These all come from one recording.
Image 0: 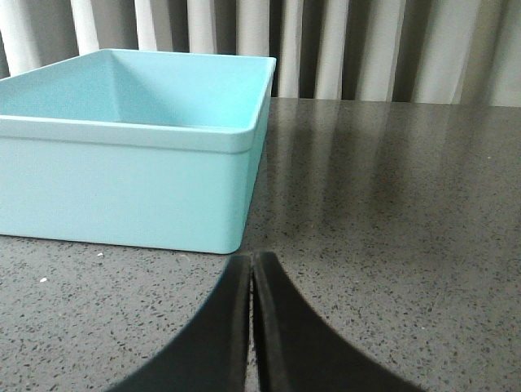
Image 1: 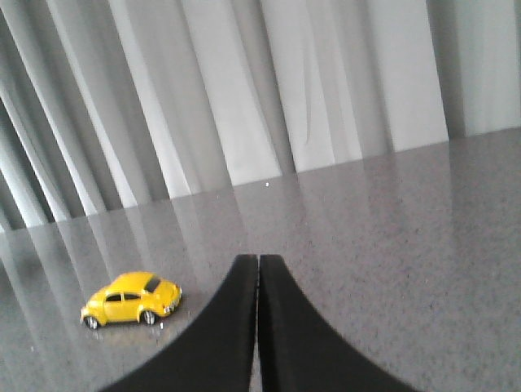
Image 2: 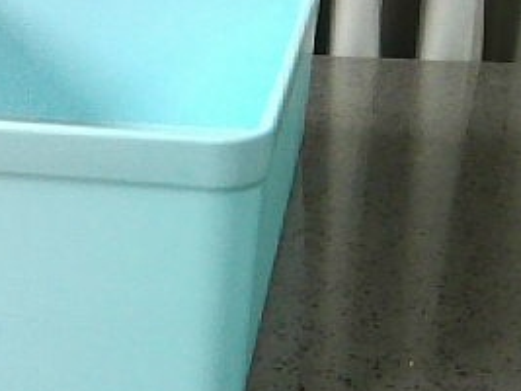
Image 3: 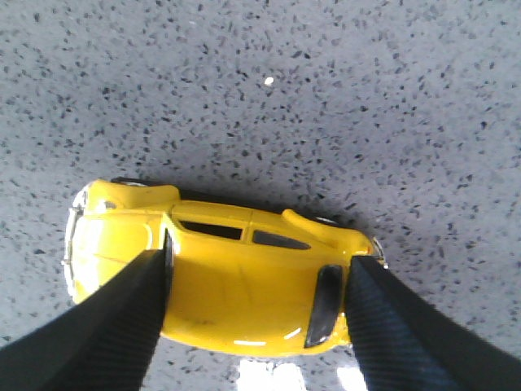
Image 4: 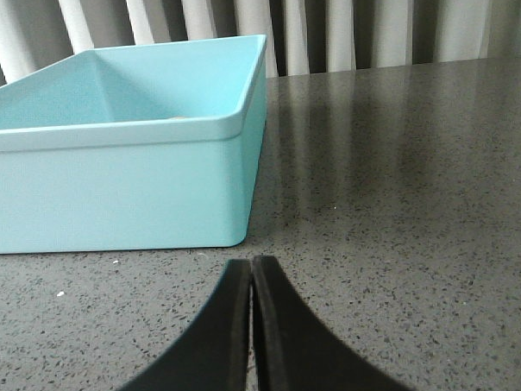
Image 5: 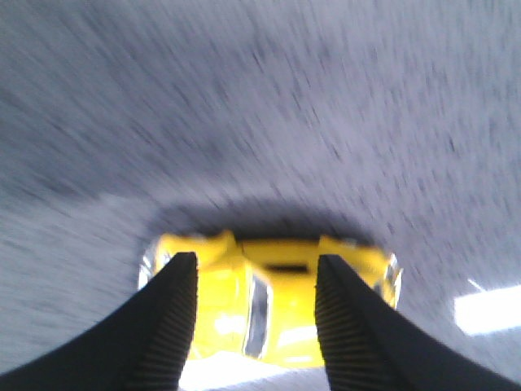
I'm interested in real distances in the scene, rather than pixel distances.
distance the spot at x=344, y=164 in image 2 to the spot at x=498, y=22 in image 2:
29.6 cm.
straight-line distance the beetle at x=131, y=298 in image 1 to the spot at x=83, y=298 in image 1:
12.3 cm.
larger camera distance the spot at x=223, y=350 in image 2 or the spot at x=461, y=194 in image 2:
The spot at x=461, y=194 in image 2.
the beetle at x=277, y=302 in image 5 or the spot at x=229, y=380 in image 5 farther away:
The spot at x=229, y=380 in image 5.
